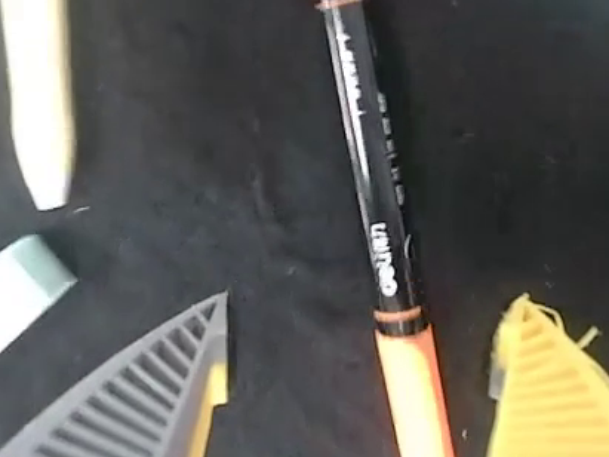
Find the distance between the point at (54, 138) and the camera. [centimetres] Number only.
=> 15.4
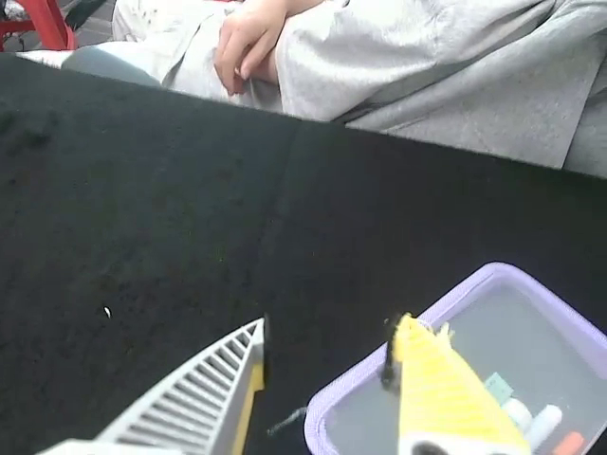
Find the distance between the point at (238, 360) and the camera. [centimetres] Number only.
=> 10.4
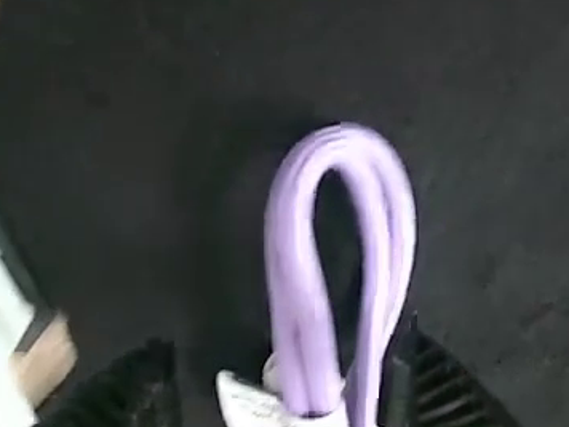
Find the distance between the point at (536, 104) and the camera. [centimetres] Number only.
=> 14.3
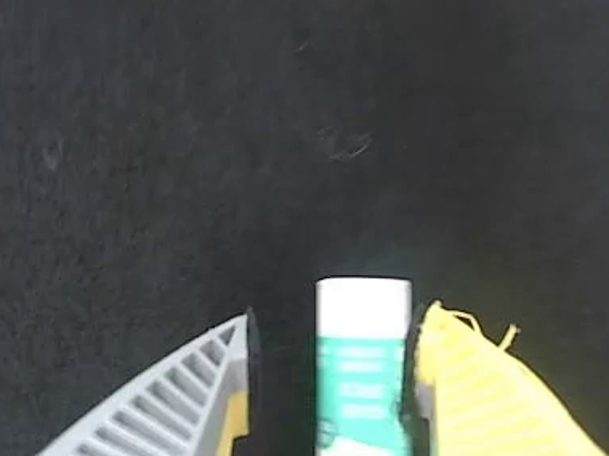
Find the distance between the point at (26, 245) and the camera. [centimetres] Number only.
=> 15.3
